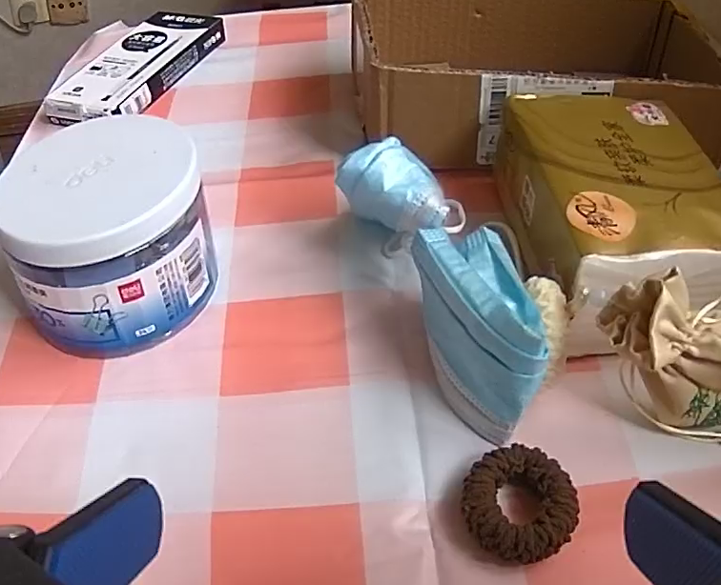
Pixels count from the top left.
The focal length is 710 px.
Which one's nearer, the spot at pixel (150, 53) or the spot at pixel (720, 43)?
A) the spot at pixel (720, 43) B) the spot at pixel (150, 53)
B
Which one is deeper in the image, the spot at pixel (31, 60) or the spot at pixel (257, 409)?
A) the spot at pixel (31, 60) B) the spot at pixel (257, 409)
A
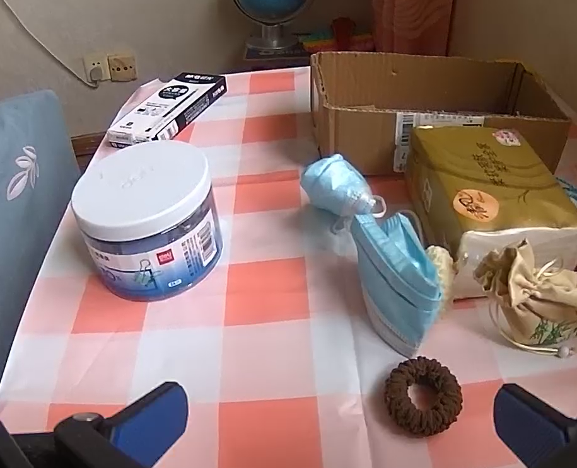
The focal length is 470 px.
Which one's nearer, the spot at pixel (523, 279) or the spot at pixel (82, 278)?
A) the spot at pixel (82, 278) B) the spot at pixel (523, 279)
B
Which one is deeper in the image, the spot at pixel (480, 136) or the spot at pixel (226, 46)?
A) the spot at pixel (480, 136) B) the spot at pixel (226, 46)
B
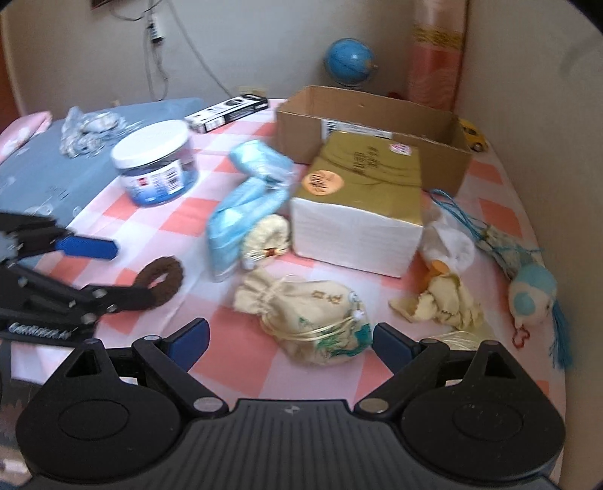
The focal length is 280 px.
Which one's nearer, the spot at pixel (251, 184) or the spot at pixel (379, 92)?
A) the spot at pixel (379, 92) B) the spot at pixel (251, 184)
B
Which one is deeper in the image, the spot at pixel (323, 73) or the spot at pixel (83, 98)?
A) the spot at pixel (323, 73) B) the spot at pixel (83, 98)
B
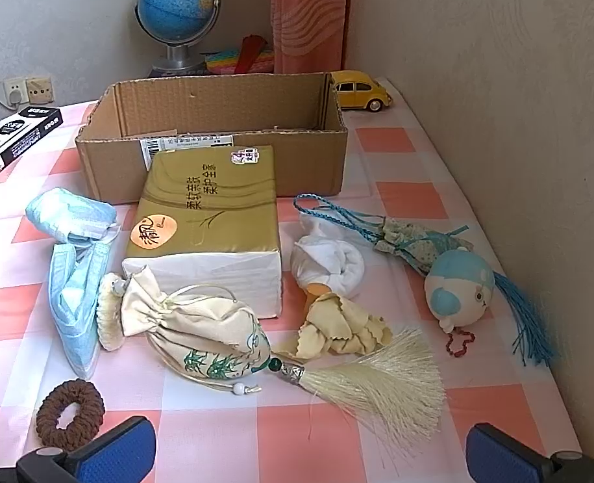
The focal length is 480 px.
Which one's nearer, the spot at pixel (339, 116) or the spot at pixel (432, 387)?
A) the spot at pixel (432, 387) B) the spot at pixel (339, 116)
A
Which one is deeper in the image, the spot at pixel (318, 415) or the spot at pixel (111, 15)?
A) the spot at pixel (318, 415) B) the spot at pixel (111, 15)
B
